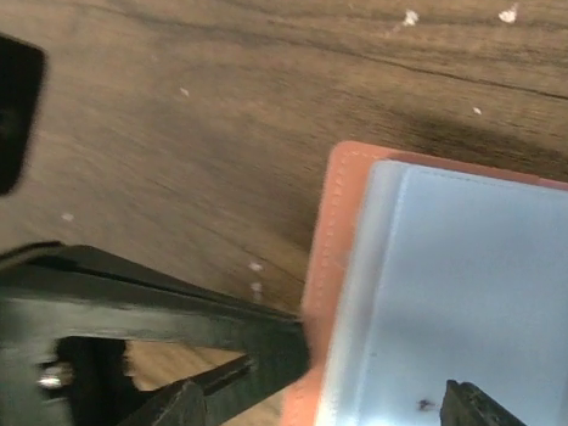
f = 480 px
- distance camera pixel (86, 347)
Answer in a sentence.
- I'd say 13.1 centimetres.
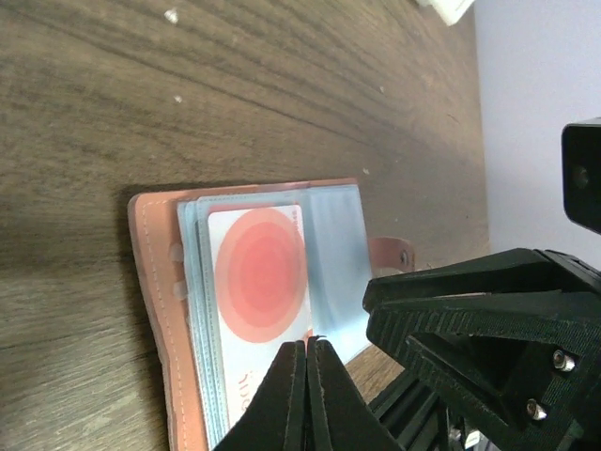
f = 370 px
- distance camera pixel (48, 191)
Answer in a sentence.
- I'd say 9.9 centimetres.
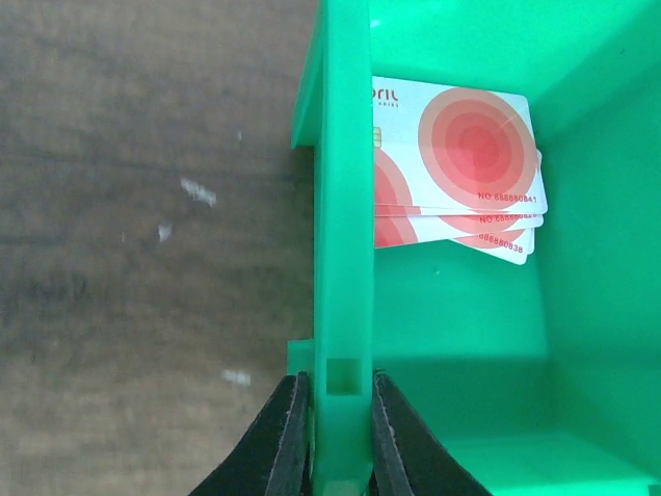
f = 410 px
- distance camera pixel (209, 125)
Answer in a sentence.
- I'd say 16.4 centimetres.
